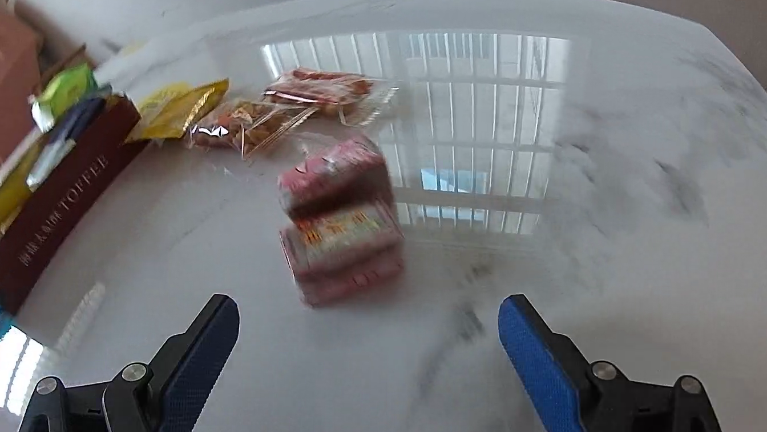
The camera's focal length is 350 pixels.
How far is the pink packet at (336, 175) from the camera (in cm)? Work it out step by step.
True size ~ 4.9 cm
Edges: (278, 183), (387, 169)
Size in the image = sqrt((387 - 278)**2 + (183 - 169)**2) = 110 px
Distance from the camera = focal length * true size / size in the image = 350 * 4.9 / 110 = 15.6 cm
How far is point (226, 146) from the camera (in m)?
0.23
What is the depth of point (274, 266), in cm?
16.3
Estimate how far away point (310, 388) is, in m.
0.12
